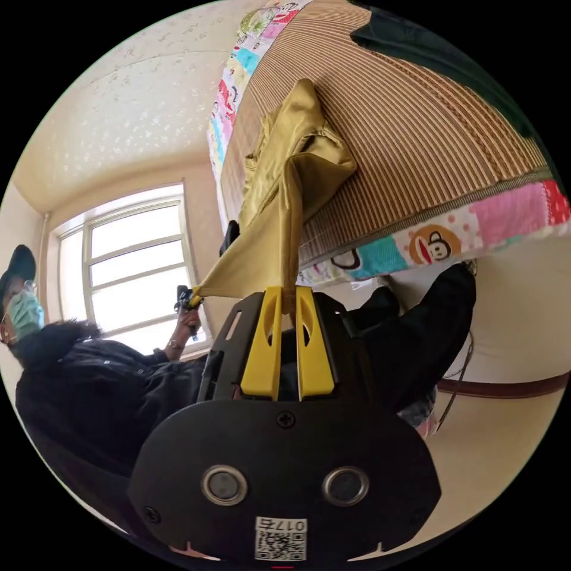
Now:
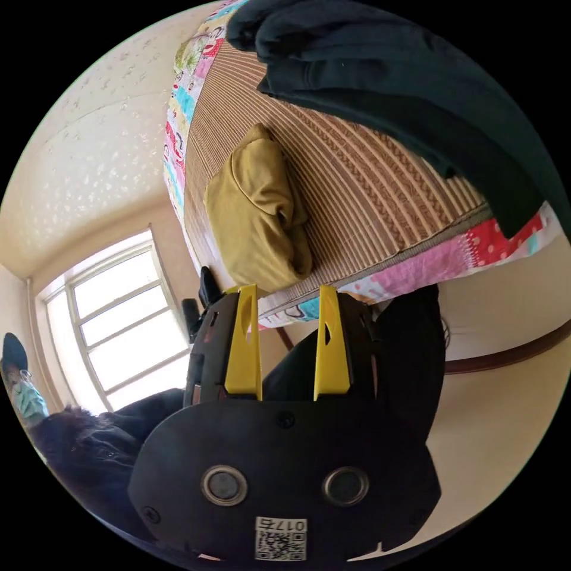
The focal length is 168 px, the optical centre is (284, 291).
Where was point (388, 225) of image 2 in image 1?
[482, 155]
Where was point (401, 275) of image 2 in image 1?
[496, 210]
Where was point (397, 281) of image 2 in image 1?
[491, 216]
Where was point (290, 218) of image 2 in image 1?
moved
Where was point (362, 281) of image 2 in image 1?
[455, 212]
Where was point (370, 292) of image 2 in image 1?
[461, 229]
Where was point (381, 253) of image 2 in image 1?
[478, 180]
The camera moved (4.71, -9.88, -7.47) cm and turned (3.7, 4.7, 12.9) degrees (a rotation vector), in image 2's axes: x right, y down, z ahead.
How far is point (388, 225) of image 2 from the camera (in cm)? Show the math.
In image 1: (482, 155)
Lens distortion: too large to triangulate
Depth by eye ≈ 14.6 cm
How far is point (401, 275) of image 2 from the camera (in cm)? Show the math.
In image 1: (496, 210)
Lens distortion: too large to triangulate
Depth by eye ≈ 15.9 cm
